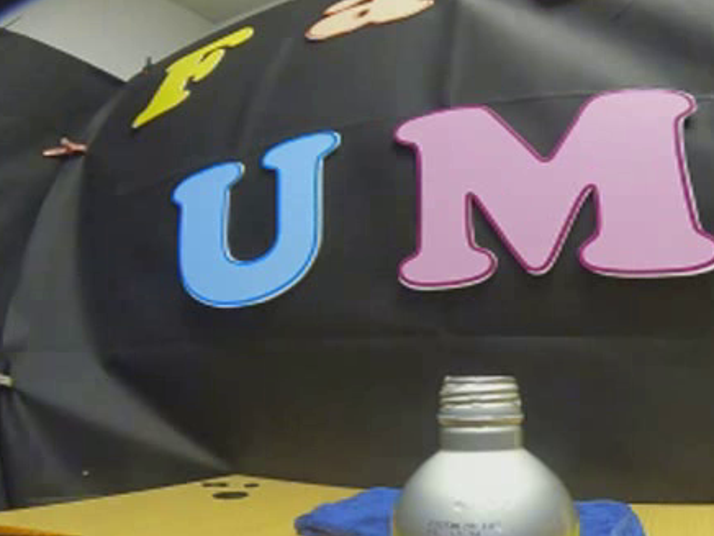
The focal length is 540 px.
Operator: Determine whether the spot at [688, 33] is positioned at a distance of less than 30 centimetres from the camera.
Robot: no
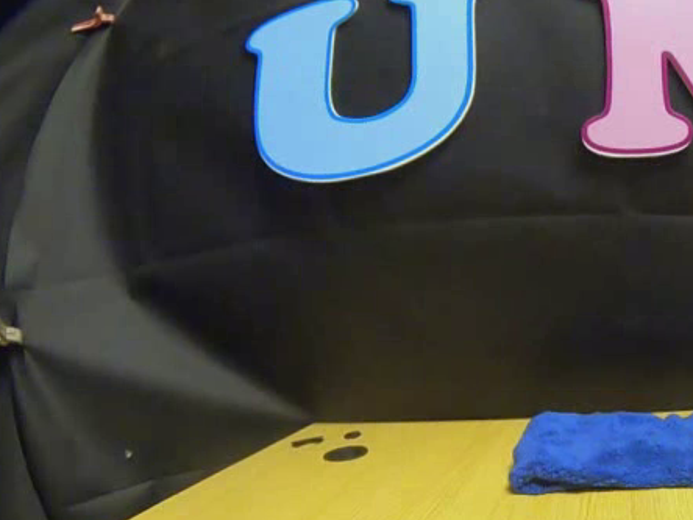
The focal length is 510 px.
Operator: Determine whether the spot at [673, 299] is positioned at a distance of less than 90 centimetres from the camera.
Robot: yes
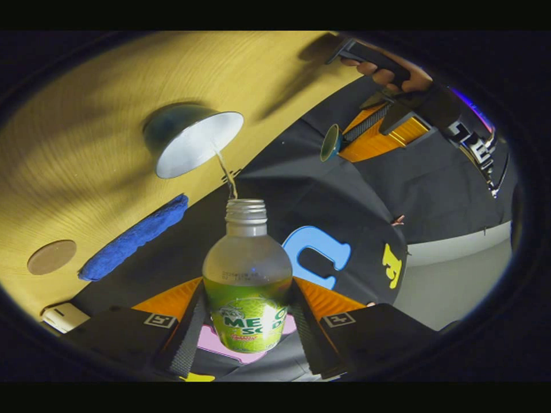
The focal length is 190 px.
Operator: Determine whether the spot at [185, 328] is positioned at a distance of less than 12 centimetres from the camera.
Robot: yes
